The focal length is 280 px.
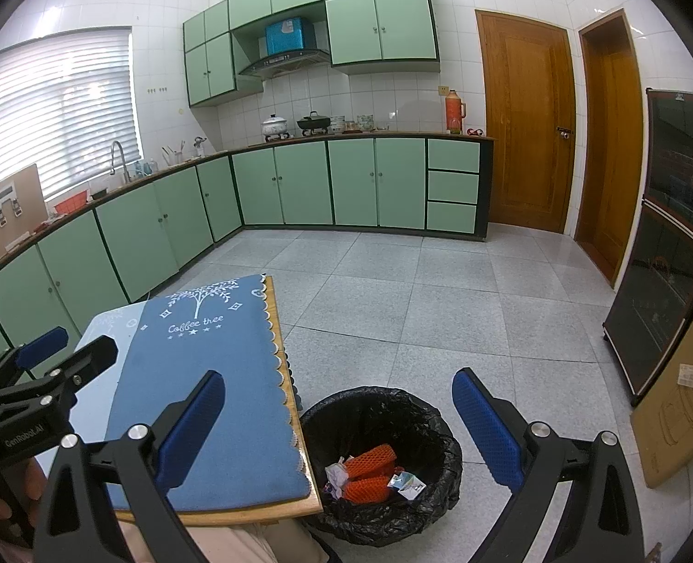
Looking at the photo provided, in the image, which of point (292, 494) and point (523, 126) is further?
point (523, 126)

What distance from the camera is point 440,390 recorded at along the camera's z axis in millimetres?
927

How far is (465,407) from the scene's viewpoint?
0.328 feet

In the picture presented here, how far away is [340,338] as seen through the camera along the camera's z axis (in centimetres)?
121.8

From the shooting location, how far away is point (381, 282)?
5.173 ft

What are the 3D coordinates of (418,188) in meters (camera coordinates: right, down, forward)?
(0.516, -0.671, 1.911)

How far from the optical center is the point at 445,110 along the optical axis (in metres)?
1.987

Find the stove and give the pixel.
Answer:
(313,132)

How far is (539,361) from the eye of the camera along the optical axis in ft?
3.136

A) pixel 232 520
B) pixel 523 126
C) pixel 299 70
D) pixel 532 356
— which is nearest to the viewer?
pixel 232 520

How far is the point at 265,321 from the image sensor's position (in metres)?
0.537

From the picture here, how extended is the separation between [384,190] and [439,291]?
0.927 meters

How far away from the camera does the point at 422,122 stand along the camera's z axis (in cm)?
209.7

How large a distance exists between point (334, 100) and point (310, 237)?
131.5 cm

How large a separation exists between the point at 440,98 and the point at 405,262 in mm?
1507

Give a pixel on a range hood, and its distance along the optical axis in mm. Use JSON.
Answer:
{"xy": [284, 61], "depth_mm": 1718}

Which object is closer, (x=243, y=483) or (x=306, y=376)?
(x=243, y=483)

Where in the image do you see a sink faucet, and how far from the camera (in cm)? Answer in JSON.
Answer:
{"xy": [126, 172], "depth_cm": 157.4}

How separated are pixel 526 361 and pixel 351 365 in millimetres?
738

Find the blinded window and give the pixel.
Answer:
(62,109)

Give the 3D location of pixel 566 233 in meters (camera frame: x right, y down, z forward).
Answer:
(2.117, -0.479, 2.087)
